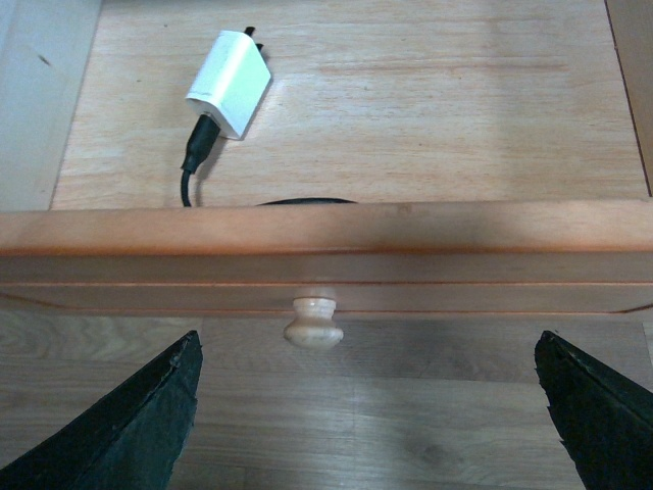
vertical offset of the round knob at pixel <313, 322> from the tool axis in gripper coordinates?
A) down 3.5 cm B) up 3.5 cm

A

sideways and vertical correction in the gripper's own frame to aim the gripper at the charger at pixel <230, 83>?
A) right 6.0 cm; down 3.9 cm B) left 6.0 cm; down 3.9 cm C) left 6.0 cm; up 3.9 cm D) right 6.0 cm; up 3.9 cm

C

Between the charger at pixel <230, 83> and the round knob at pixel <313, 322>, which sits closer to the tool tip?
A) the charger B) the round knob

B

